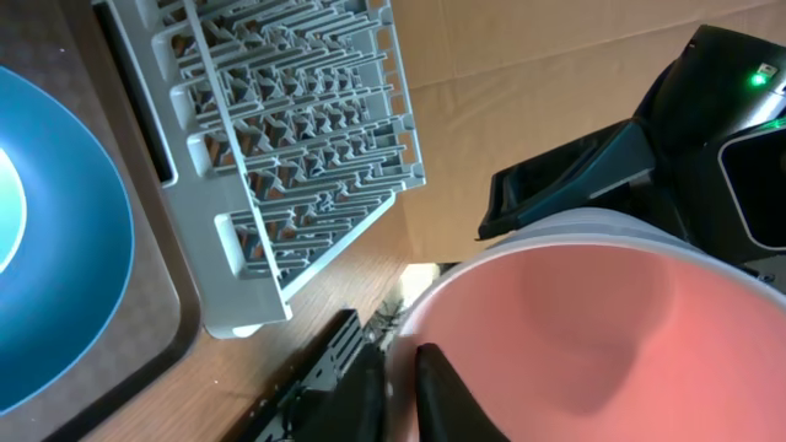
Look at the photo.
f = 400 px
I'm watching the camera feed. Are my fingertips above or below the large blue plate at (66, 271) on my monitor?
below
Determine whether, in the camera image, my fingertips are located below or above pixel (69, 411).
above
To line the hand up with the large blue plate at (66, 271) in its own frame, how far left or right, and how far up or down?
left: 0.231 meters, down: 0.082 meters
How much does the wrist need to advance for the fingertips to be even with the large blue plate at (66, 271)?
about 0.163 meters
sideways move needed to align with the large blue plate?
left: 0.231 meters
